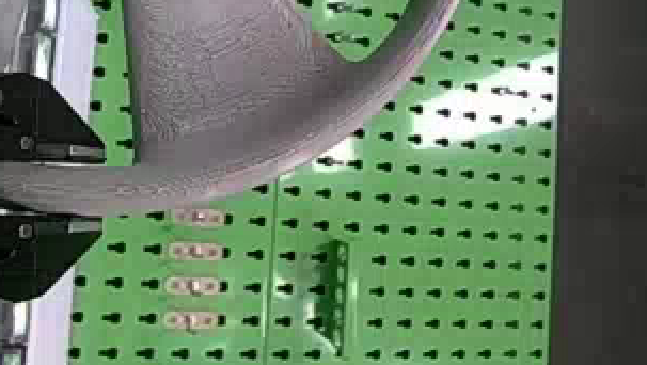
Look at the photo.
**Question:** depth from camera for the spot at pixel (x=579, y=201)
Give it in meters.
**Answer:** 0.935

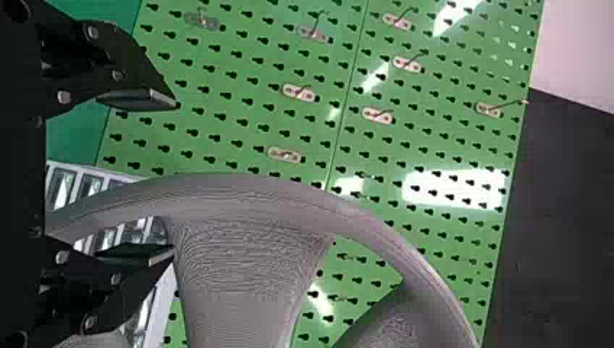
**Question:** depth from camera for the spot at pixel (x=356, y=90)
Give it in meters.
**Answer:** 0.778

